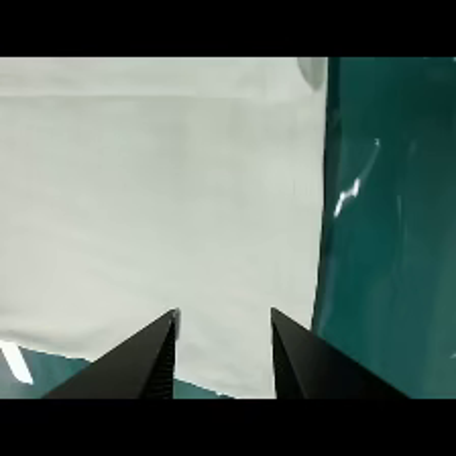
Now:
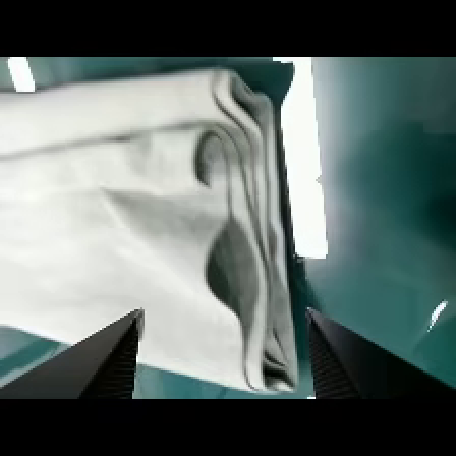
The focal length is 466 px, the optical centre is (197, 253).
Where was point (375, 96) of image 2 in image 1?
out of view
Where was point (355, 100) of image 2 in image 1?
out of view
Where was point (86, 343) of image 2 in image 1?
on the gripper
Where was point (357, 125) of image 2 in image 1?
out of view
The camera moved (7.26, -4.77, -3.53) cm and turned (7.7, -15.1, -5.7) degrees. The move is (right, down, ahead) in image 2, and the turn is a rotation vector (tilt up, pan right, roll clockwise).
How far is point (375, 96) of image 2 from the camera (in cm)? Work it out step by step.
Same point in image 1: out of view, so can't triangulate
Depth ≈ 19.6 cm
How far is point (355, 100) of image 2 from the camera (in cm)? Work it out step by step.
Same point in image 1: out of view, so can't triangulate
Depth ≈ 20.1 cm
